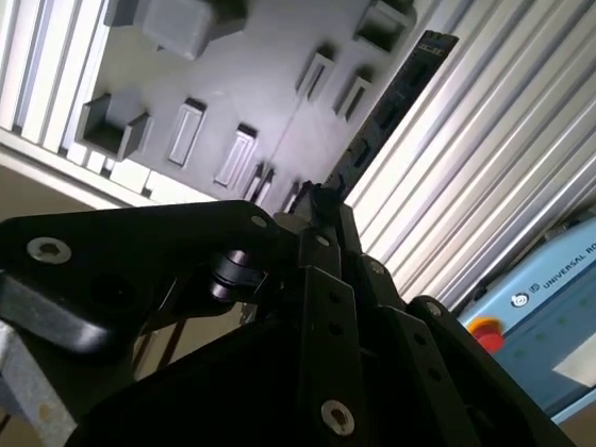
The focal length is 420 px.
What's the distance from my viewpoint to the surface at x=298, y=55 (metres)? 0.33 metres
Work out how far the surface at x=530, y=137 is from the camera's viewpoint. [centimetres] 36 centimetres
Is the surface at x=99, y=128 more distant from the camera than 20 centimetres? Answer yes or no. yes
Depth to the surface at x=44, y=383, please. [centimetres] 6 centimetres
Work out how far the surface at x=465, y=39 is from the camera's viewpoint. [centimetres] 33 centimetres
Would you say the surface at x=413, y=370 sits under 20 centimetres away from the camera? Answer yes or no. yes
